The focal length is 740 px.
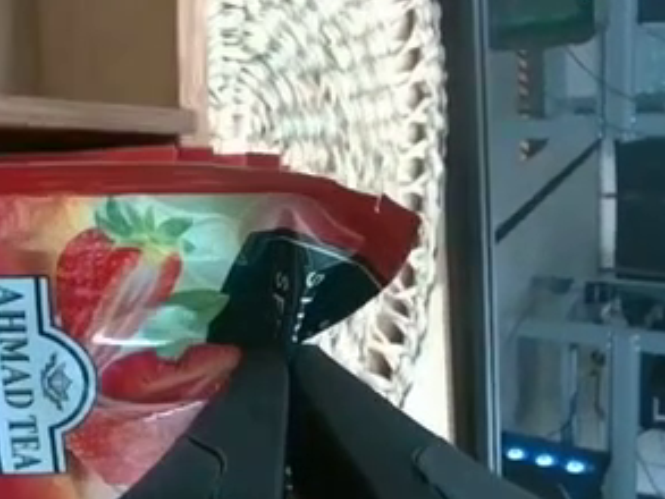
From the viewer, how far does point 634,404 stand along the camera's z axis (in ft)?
10.519

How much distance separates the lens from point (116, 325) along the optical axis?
101 mm

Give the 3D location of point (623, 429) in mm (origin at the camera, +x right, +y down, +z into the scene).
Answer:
(1162, 737, 3238)

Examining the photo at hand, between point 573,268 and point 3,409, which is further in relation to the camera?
point 573,268

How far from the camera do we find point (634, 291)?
3680mm

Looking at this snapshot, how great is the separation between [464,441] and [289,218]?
1.200 feet

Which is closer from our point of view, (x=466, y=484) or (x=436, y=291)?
(x=466, y=484)

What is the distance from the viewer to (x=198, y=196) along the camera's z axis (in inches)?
3.97

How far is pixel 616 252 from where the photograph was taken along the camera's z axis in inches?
165.09

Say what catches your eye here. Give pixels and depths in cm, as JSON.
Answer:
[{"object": "red strawberry tea sachet", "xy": [100, 364], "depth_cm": 10.2}]

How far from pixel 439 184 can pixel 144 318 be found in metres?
0.291

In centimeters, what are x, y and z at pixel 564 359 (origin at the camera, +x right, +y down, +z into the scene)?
(103.1, 50.2, 357.7)

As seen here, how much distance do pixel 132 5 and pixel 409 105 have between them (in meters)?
0.223

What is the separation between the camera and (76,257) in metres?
0.099

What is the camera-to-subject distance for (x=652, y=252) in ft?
13.479

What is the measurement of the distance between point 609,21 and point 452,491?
2.785 metres

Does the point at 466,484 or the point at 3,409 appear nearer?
the point at 466,484

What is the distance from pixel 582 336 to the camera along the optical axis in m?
3.387
